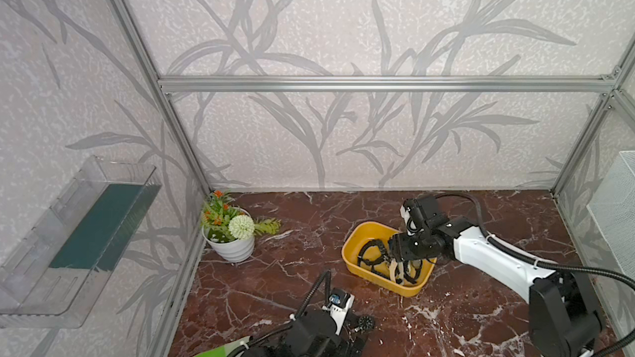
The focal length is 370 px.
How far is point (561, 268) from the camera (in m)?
0.539
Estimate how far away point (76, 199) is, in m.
0.718
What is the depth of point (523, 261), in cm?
56.7
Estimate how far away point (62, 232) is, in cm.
68.6
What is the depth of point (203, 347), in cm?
89.9
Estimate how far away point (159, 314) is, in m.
1.004
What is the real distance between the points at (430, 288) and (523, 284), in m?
0.464
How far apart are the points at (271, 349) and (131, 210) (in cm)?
37.6
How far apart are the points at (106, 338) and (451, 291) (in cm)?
82.3
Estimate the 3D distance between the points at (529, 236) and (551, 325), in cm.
66.0
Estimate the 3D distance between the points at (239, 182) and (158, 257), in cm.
36.3
